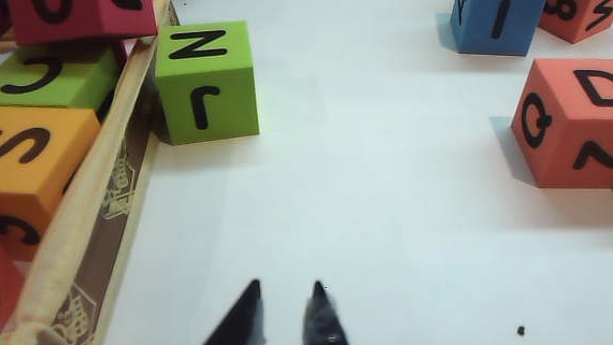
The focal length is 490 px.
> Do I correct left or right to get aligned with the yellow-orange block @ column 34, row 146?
left
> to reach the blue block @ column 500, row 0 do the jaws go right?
Yes
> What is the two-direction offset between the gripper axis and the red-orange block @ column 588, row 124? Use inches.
5.1 to the right and 1.7 down
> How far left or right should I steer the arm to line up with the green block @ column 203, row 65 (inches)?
2.4 to the left
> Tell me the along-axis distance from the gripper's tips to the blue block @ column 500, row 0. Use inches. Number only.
10.4
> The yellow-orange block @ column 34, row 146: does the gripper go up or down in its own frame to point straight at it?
down
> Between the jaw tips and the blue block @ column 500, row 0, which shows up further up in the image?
The blue block @ column 500, row 0
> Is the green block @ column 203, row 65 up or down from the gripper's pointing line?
down
